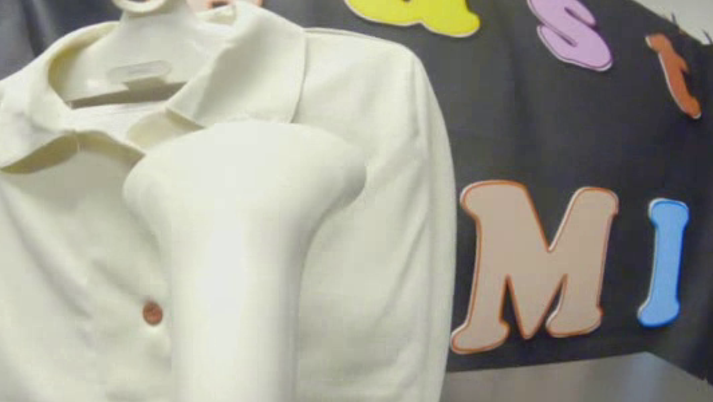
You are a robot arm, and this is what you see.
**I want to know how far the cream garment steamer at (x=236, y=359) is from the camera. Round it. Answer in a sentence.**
From the lens, the cream garment steamer at (x=236, y=359) is about 4 inches away.

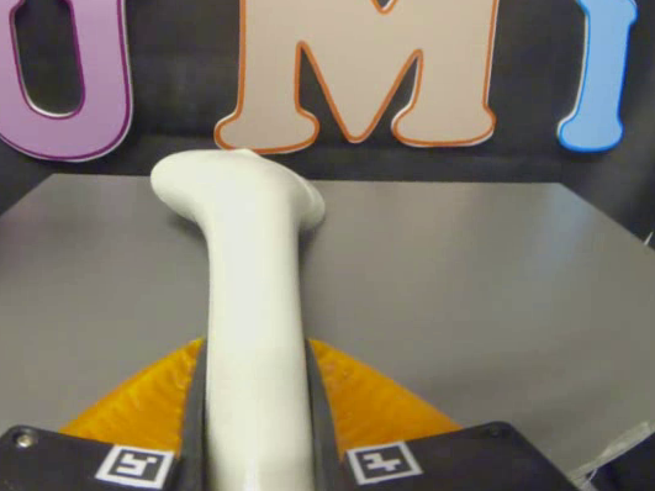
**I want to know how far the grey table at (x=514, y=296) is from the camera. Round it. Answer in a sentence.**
From the lens, the grey table at (x=514, y=296) is about 9 inches away.

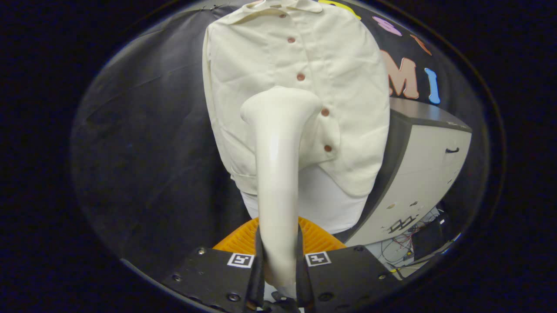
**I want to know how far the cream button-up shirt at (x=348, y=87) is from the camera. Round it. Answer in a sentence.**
From the lens, the cream button-up shirt at (x=348, y=87) is about 8 inches away.

